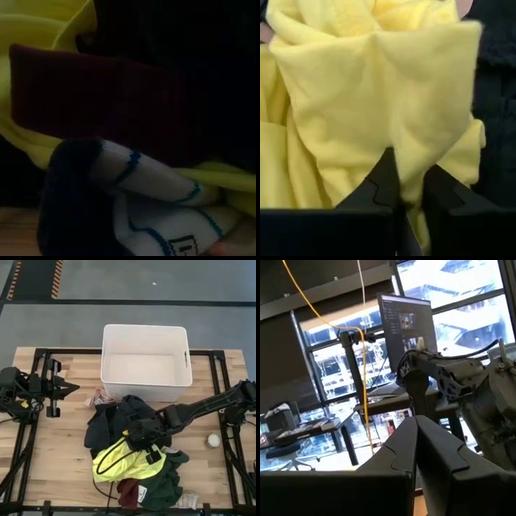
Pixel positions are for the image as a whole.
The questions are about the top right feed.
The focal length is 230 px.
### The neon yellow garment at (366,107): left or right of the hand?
Left.

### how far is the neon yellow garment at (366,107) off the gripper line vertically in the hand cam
Up by 31mm.

